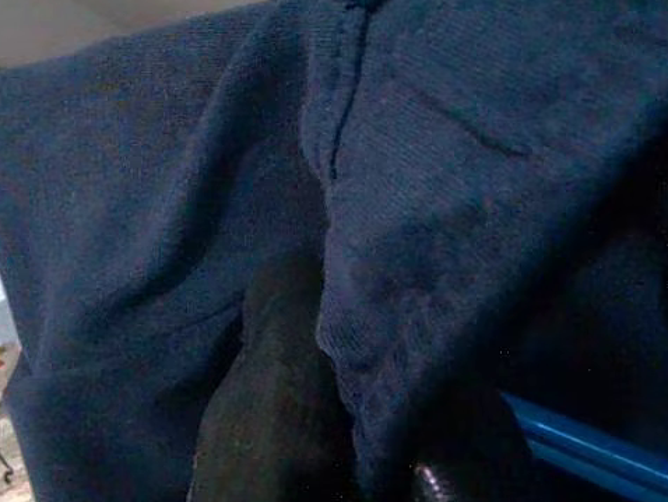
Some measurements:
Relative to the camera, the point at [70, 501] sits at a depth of 10.1 cm.
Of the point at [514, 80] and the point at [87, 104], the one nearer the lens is the point at [514, 80].
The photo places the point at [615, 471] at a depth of 10.2 cm.
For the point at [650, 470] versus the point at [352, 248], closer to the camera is the point at [352, 248].
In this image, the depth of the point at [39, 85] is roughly 11.3 cm.
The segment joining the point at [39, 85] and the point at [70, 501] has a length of 8.1 cm.
